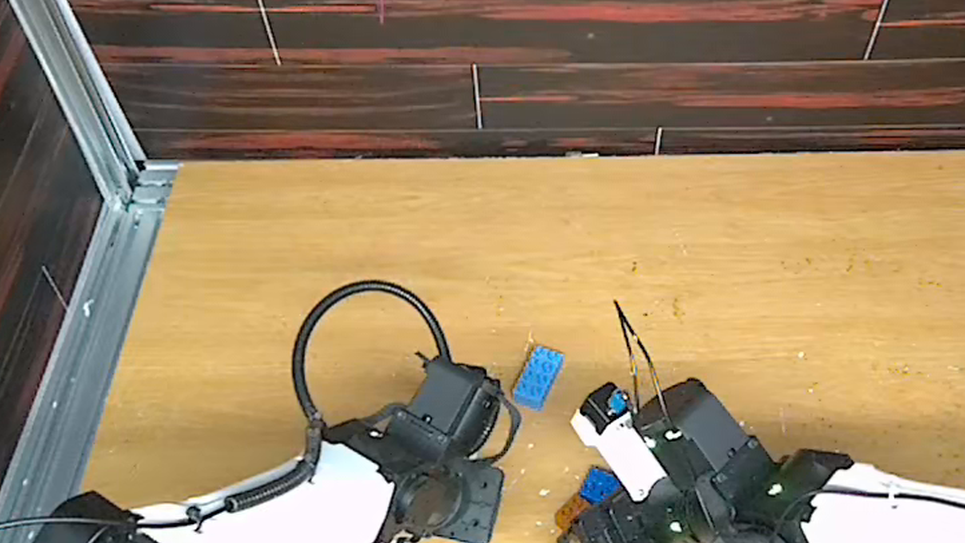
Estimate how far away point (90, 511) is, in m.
0.485
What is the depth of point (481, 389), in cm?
74.8
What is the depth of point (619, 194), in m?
1.201
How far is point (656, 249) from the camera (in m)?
1.148
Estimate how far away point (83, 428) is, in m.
1.026
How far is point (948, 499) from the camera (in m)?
0.569
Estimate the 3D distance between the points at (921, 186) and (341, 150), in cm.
72.5
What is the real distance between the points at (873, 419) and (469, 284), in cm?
46.2
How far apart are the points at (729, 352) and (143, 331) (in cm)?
64.9
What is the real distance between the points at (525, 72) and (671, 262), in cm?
27.8
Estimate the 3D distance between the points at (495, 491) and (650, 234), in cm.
45.2
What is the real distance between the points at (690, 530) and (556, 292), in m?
0.421
